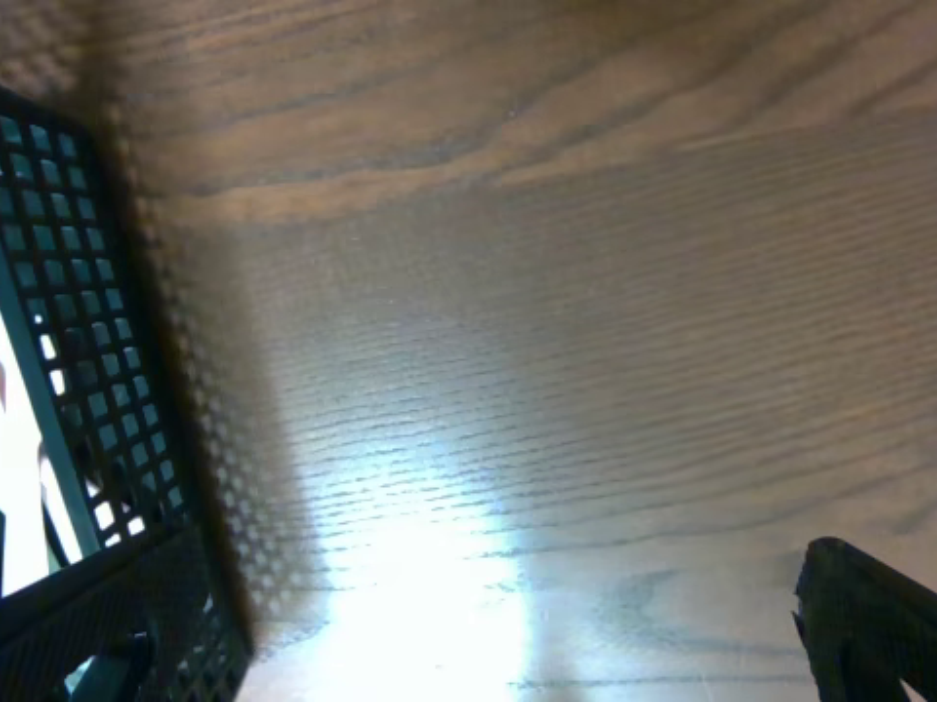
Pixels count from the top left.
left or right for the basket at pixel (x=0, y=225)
For the basket at pixel (x=0, y=225), it's left.

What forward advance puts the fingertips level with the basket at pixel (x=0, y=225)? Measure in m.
0.114m forward.

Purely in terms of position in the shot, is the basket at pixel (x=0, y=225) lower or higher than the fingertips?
In the shot, the basket at pixel (x=0, y=225) appears higher than the fingertips.

